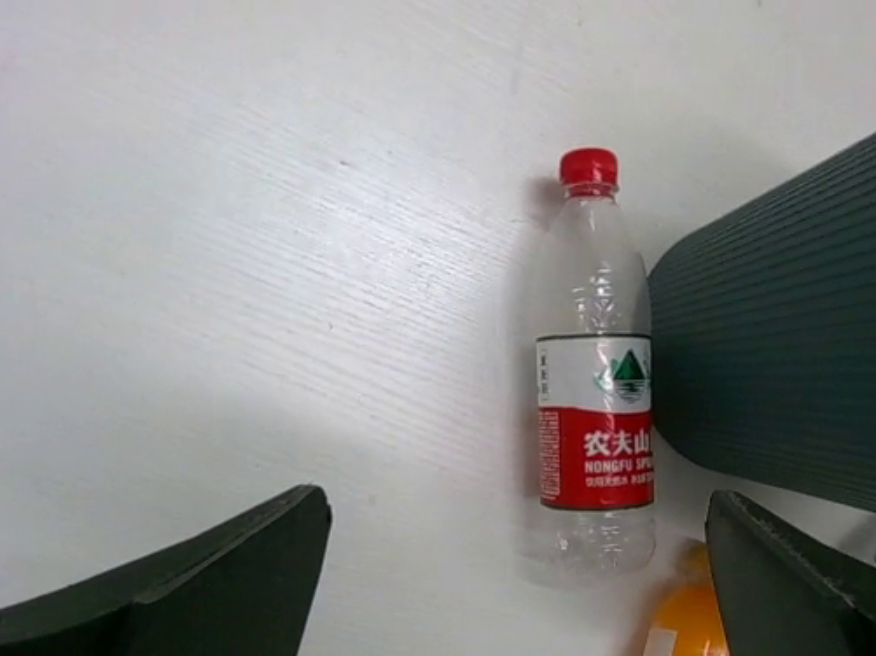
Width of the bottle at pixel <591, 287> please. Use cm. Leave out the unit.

5.8

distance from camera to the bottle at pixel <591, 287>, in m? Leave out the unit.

0.355

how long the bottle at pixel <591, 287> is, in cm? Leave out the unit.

22.2

